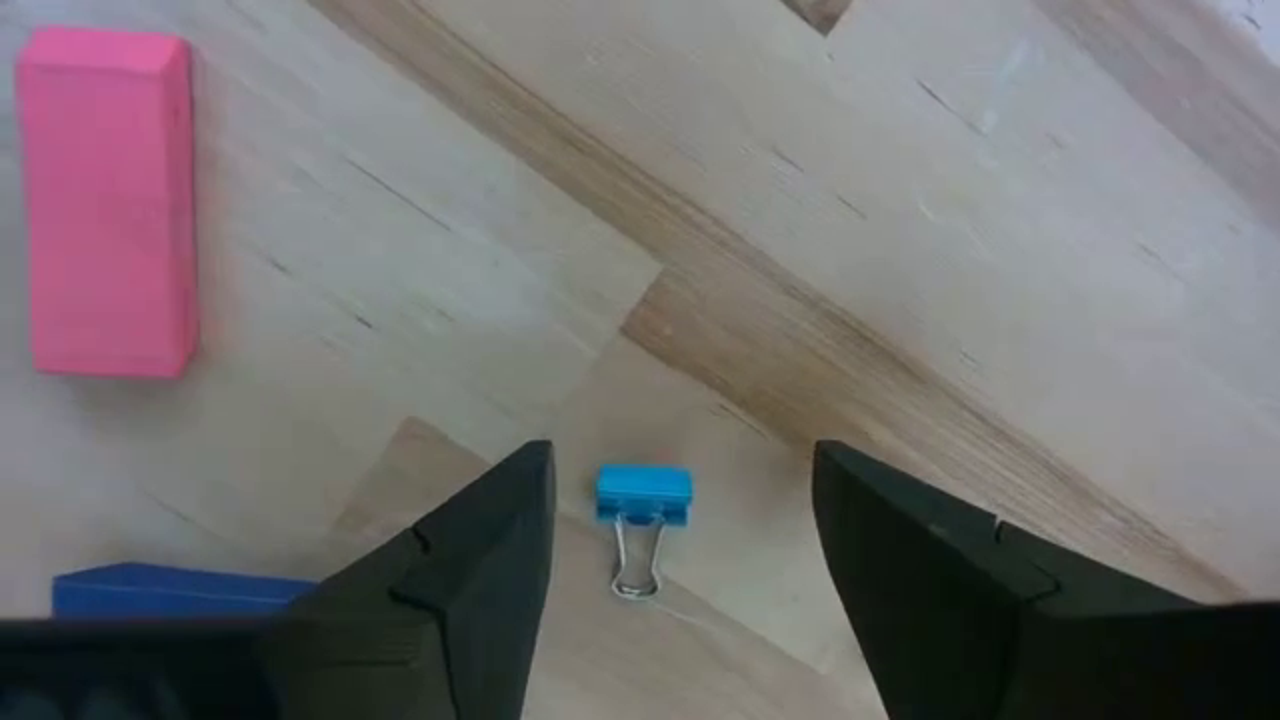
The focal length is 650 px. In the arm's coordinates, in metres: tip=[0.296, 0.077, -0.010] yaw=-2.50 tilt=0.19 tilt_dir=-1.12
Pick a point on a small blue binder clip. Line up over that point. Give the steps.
Small blue binder clip: at (643, 493)
Spot straight below the gripper: (701, 461)
Gap right in the image ≈ -0.010 m
Gap up in the image ≈ -0.004 m
Image right, in the arm's axes = (cos(yaw), sin(yaw)) = (cos(-2.50), sin(-2.50)) = (-0.801, -0.598)
Image up, in the arm's axes = (-sin(yaw), cos(yaw)) = (0.598, -0.801)
Move = gap right × image right + gap up × image up = -0.010 × (-0.801, -0.598) + (-0.004) × (0.598, -0.801) = (0.006, 0.009) m
Target = tip + move = (0.296, 0.077) + (0.006, 0.009) = (0.302, 0.086) m
Length of the move = √(0.006² + 0.009²) = 0.011 m
Lined up to begin with (within 0.02 m)? 0.011 < 0.02, so yes
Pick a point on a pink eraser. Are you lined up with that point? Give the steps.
Pink eraser: at (105, 81)
Spot straight below the gripper: (701, 461)
Gap right in the image ≈ -0.086 m
Gap up in the image ≈ 0.059 m
Image right, in the arm's axes = (cos(yaw), sin(yaw)) = (cos(-2.50), sin(-2.50)) = (-0.801, -0.598)
Image up, in the arm's axes = (-sin(yaw), cos(yaw)) = (0.598, -0.801)
Move = gap right × image right + gap up × image up = -0.086 × (-0.801, -0.598) + 0.059 × (0.598, -0.801) = (0.104, 0.004) m
Target = tip + move = (0.296, 0.077) + (0.104, 0.004) = (0.400, 0.081) m
Length of the move = √(0.104² + 0.004²) = 0.104 m
Lined up (within 0.02 m)? 0.104 ≥ 0.02, so no
